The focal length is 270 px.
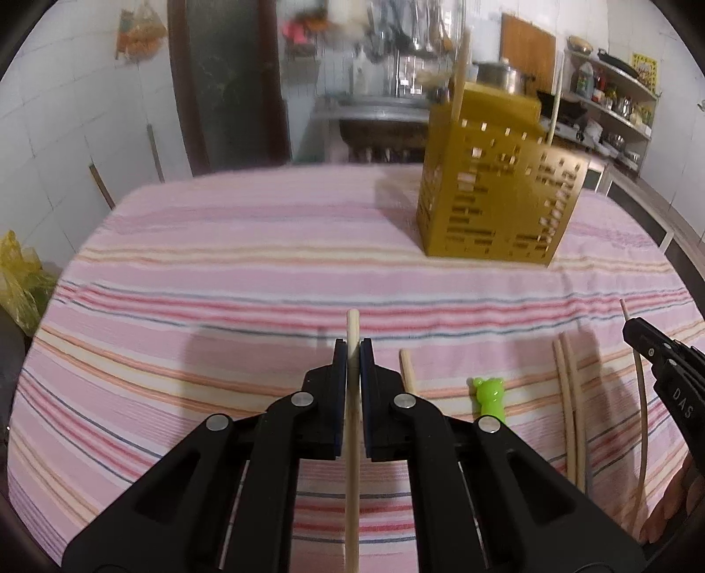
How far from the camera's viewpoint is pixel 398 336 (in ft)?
0.621

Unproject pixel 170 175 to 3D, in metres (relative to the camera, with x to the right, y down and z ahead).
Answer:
(-1.177, -0.680, 1.377)

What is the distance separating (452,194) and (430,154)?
5.1 cm

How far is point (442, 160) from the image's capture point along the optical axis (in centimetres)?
19.2

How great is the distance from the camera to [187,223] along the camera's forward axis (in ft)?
0.941

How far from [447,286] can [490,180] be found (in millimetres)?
97

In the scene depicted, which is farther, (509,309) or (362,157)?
(362,157)

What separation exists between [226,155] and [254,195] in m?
1.381

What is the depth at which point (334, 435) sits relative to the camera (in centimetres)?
6.3

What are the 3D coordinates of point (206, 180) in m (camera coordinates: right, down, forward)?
(-0.234, -0.161, 0.370)

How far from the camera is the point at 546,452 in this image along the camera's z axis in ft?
0.382

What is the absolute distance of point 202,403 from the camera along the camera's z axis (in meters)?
0.147

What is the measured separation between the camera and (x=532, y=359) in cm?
16.7

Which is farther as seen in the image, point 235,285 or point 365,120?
point 365,120

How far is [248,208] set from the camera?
0.305 metres

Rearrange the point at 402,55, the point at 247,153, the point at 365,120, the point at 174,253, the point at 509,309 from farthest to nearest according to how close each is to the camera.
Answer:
the point at 247,153, the point at 402,55, the point at 365,120, the point at 174,253, the point at 509,309

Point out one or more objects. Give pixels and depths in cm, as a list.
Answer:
- green bear-headed utensil (488, 392): 14.6 cm
- table (220, 246): 25.5 cm
- yellow perforated utensil holder (493, 194): 20.1 cm

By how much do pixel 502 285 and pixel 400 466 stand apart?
0.177 m
